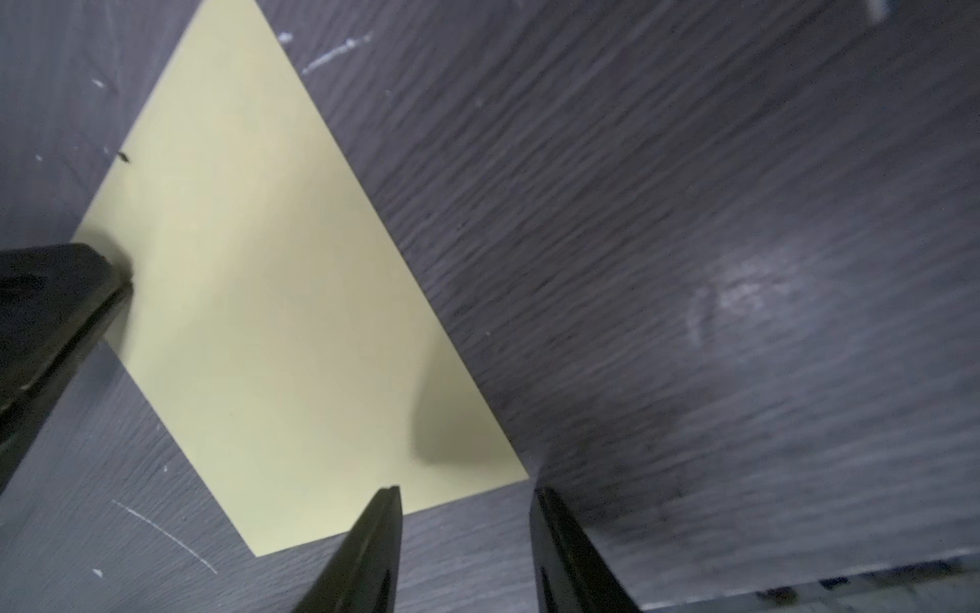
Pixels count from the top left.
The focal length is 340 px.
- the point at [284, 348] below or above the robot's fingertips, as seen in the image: above
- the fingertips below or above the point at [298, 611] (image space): above
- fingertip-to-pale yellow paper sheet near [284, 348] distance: 0.075 metres
